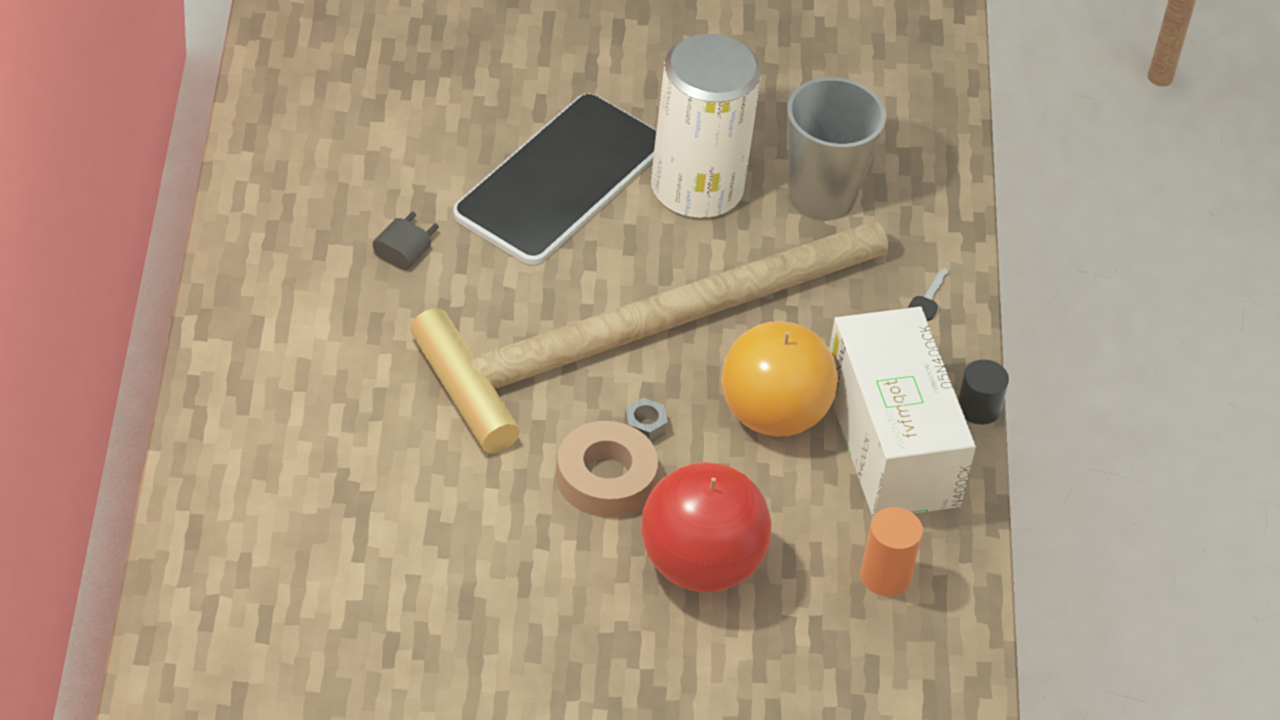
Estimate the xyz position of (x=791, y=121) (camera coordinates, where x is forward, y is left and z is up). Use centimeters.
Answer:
(213.5, -10.4, 16.4)

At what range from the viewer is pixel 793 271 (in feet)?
6.99

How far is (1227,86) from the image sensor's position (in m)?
3.29

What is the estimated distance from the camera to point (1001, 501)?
6.684 feet

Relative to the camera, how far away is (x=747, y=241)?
217.3 centimetres

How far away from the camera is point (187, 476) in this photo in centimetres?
199.8

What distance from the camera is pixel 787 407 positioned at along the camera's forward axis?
201.3 centimetres

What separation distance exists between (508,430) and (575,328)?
9.6cm

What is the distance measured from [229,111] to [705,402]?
0.42 m

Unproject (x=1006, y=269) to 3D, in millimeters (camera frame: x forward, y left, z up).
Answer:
(3086, -363, 90)

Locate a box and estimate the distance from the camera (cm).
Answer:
(899, 412), 199.7 cm

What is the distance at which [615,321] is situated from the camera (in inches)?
81.92

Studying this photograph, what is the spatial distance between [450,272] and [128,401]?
0.84m

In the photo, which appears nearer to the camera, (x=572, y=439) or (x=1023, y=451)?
(x=572, y=439)

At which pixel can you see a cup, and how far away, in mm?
(830, 144), 2123 mm

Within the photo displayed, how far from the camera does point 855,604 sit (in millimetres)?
1973

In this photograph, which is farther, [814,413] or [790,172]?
[790,172]

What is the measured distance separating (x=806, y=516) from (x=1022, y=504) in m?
0.91

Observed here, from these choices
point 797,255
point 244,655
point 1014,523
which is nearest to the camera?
point 244,655
